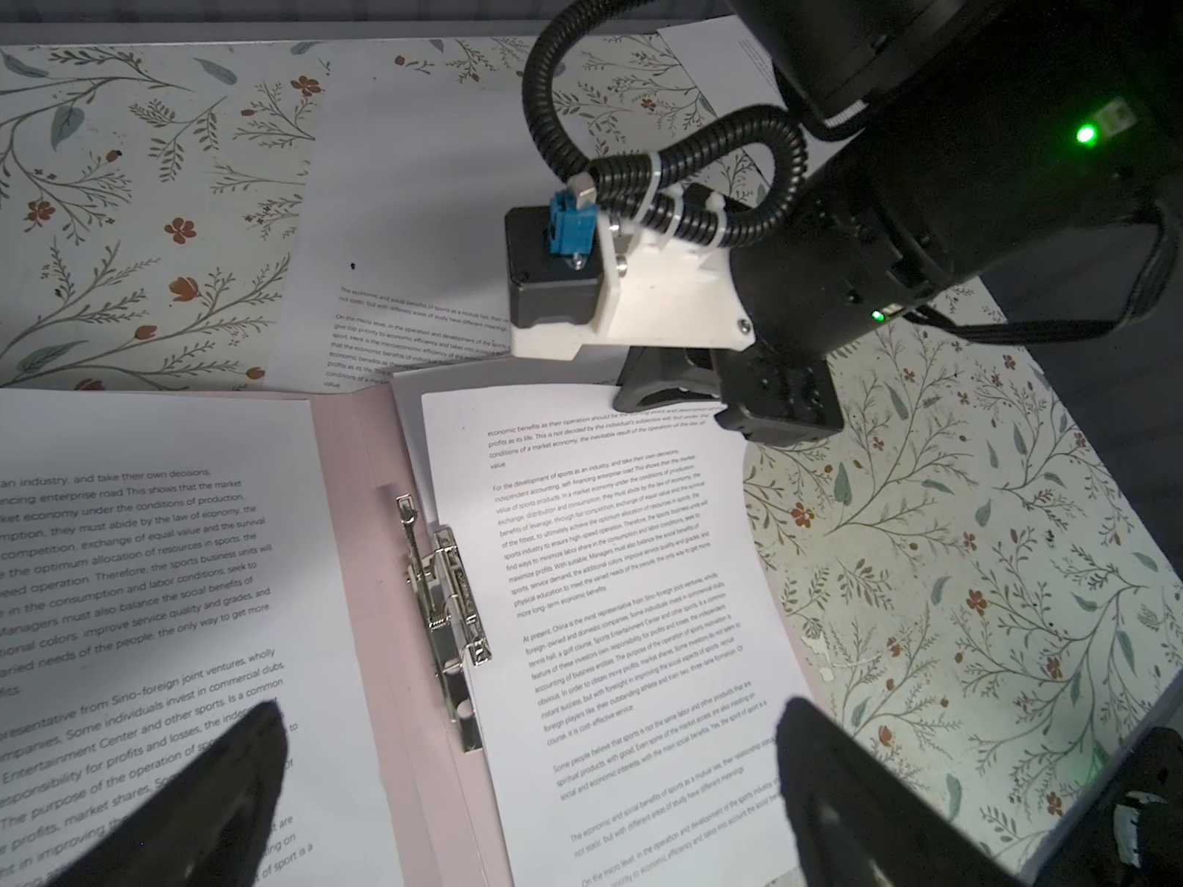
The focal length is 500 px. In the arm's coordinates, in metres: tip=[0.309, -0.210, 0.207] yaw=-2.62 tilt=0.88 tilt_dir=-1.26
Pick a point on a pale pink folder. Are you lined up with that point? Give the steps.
Pale pink folder: at (433, 777)
Spot straight below the gripper: (435, 688)
Offset right in the image ≈ 0.002 m
Offset up in the image ≈ -0.038 m
Image right, in the arm's axes = (cos(yaw), sin(yaw)) = (cos(-2.62), sin(-2.62)) = (-0.867, -0.498)
Image up, in the arm's axes = (-sin(yaw), cos(yaw)) = (0.498, -0.867)
Move = offset right × image right + offset up × image up = 0.002 × (-0.867, -0.498) + (-0.038) × (0.498, -0.867) = (-0.021, 0.032) m
New position = tip + move = (0.309, -0.210) + (-0.021, 0.032) = (0.288, -0.178) m
Length of the move = √((-0.021)² + 0.032²) = 0.038 m
Lined up (within 0.02 m)? 0.038 ≥ 0.02, so no
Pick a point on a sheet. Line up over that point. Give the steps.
Sheet: at (640, 678)
Spot straight below the gripper: (435, 688)
Offset right in the image ≈ 0.122 m
Offset up in the image ≈ 0.003 m
Image right, in the arm's axes = (cos(yaw), sin(yaw)) = (cos(-2.62), sin(-2.62)) = (-0.867, -0.498)
Image up, in the arm's axes = (-sin(yaw), cos(yaw)) = (0.498, -0.867)
Move = offset right × image right + offset up × image up = 0.122 × (-0.867, -0.498) + 0.003 × (0.498, -0.867) = (-0.104, -0.063) m
New position = tip + move = (0.309, -0.210) + (-0.104, -0.063) = (0.205, -0.273) m
Length of the move = √((-0.104)² + (-0.063)²) = 0.122 m
Already lined up (within 0.02 m)? 0.122 ≥ 0.02, so no
